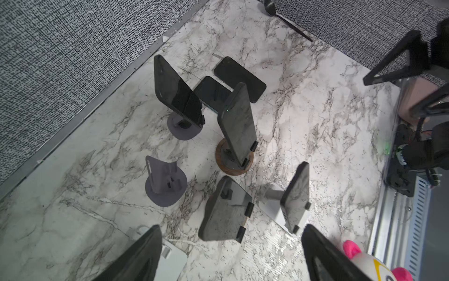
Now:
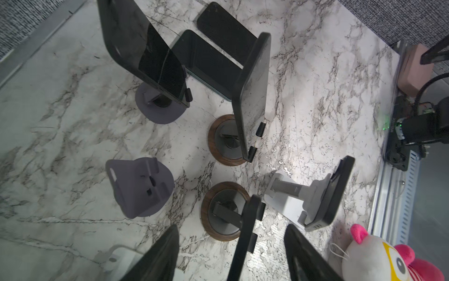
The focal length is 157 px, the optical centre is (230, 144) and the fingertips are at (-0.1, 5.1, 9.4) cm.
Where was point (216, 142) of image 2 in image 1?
[221, 156]
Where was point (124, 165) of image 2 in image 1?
[156, 163]
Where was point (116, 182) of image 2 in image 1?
[151, 173]
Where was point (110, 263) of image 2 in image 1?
[136, 235]
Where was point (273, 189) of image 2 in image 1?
[266, 196]
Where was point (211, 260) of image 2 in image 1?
[210, 251]
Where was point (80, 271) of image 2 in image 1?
[116, 240]
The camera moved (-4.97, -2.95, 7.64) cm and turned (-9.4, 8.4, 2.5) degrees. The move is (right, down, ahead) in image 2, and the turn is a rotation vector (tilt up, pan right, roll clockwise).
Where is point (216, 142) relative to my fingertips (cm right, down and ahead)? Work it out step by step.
In image 1: (221, 156)
Lens distortion: small
With the camera's turn undone = (221, 156) rotated by (9.4, -8.4, -2.5) degrees = (197, 131)
Disparity in x = 197 - 216 = -19 px
Pixels from centre = 197 - 230 = -33 px
Depth = (focal length * move right - pixels from centre * move ahead) / disparity = (157 * (-4.97) - (-33) * 7.64) / (-19) = (-780.29 - (-252.12)) / (-19) = -528.17 / (-19) = 27.8 cm
Right of the camera = (x - centre x) * depth / focal length = (216 - 230) * 27.8 / 157 = -2.5 cm
Down from the camera = (y - centre y) * depth / focal length = (142 - 144) * 27.8 / 157 = -0.4 cm
From the fingertips = (right, down, depth) - fingertips = (-2.5, -0.4, 27.8) - (-0.1, 5.1, 9.4) = (-2.4, -5.5, 18.4) cm
Is that point where the fingertips would close? no
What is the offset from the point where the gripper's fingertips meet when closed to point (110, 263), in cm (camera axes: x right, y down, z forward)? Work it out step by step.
In image 1: (136, 235)
Lens distortion: small
With the camera's turn undone = (136, 235) rotated by (9.4, -8.4, -2.5) degrees = (115, 215)
Disparity in y = 215 - 263 = -48 px
Pixels from centre = 215 - 144 = 71 px
Depth = (focal length * move down - pixels from centre * move ahead) / disparity = (157 * (-2.95) - 71 * 7.64) / (-48) = (-463.15 - 542.44) / (-48) = -1005.59 / (-48) = 20.9 cm
Right of the camera: about -16.1 cm
Down from the camera: about 14.8 cm
From the fingertips = (right, down, depth) - fingertips = (-16.1, 14.8, 20.9) - (-0.1, 5.1, 9.4) = (-16.0, 9.7, 11.5) cm
Is that point where the fingertips would close? no
